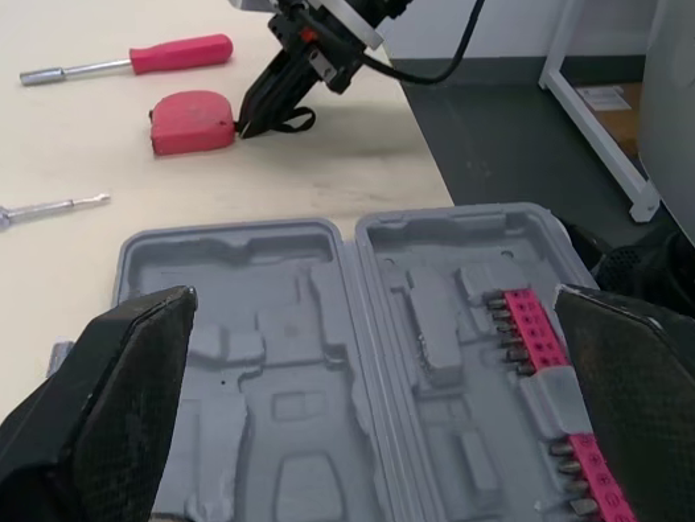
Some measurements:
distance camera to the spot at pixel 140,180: 0.35 m.
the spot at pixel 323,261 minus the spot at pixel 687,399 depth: 0.22 m.
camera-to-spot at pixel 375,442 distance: 0.22 m.
